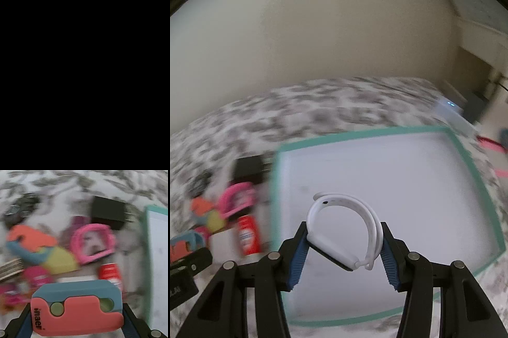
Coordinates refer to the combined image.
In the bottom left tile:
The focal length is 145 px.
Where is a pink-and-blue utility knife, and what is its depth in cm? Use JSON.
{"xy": [79, 313], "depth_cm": 9.9}
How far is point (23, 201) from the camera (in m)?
0.195
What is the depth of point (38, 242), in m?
0.180
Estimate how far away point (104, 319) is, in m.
0.098
